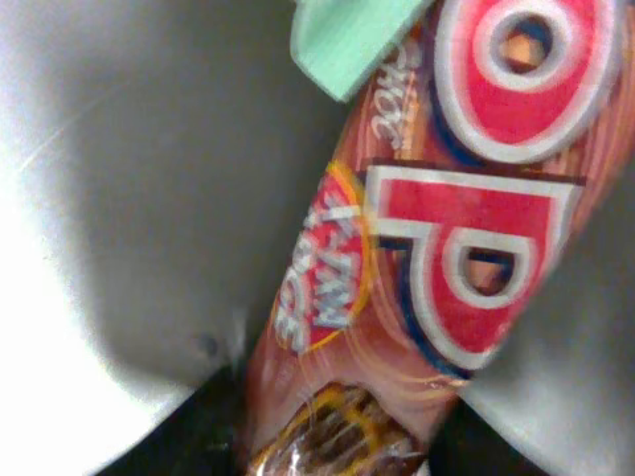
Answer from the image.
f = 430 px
Input: Tell me how far into the scene the spot at pixel column 69, row 262 sits, measured from the camera.
a. 151 millimeters
b. 86 millimeters
Output: b
Input: In this picture, how far from the camera is the spot at pixel column 606, row 35?
a. 52 millimeters
b. 91 millimeters
Output: a
Input: How far is the spot at pixel column 543, row 419 from me, looking through this camera?
a. 100 millimeters
b. 14 millimeters
c. 27 millimeters
d. 53 millimeters
Output: a
Input: What's the camera's distance to the spot at pixel column 323, row 50?
a. 88 millimeters
b. 42 millimeters
c. 61 millimeters
d. 29 millimeters
Output: c
